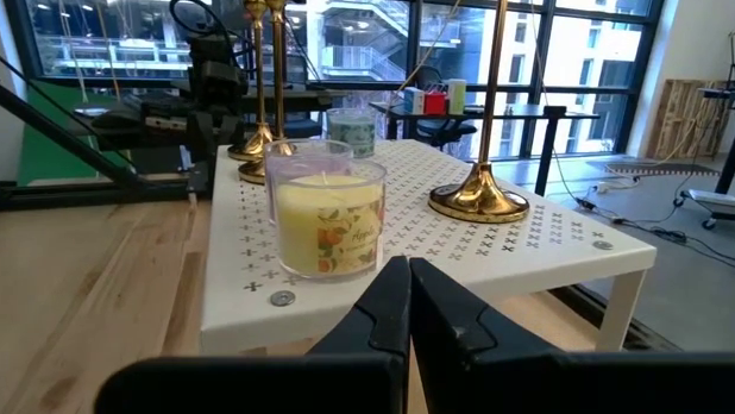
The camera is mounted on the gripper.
Operator: Looking at this photo, what's the depth of the spot at pixel (671, 211)? (Unit: centimetres)
Robot: 307
Operator: Looking at this photo, what's the depth of the spot at pixel (387, 130)? (Unit: centimetres)
Robot: 275
Operator: Looking at this photo, what's the depth of the spot at pixel (358, 265)? (Unit: centimetres)
Robot: 17
